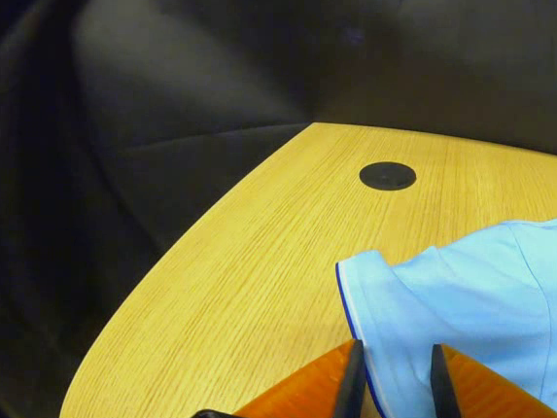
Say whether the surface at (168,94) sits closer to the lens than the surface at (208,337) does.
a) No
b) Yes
a) No
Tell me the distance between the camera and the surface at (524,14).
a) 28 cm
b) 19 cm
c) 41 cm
b) 19 cm
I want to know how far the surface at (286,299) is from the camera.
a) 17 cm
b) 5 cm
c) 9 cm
a) 17 cm
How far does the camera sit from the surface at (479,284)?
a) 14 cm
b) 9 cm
a) 14 cm
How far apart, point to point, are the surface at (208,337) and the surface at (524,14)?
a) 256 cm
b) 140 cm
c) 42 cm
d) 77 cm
c) 42 cm
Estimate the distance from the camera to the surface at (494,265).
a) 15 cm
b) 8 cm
a) 15 cm
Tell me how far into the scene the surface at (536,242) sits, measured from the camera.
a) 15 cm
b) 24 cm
a) 15 cm
